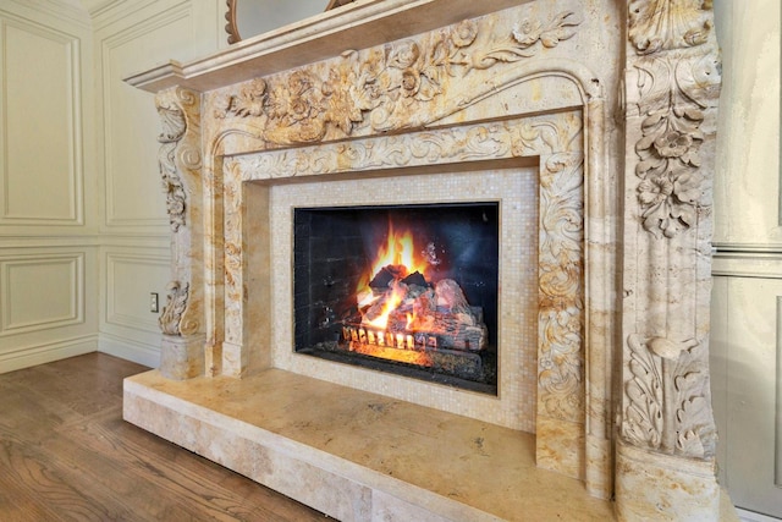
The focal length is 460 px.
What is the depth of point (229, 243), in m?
1.765
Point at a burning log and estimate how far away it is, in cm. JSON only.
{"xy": [425, 313], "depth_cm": 166.5}
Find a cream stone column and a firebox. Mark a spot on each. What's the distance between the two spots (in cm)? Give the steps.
Cream stone column: at (182, 234), depth ≈ 175.8 cm
Firebox: at (401, 290), depth ≈ 173.6 cm
Gap in the image plane ≈ 85.5 cm
Depth gap = 175.8 - 173.6 = 2.2 cm
Distance = √(gap in the image plane² + depth gap²) = √(85.5² + 2.2²) = 85.5 cm
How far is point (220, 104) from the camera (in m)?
1.706
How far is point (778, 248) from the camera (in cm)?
113.5
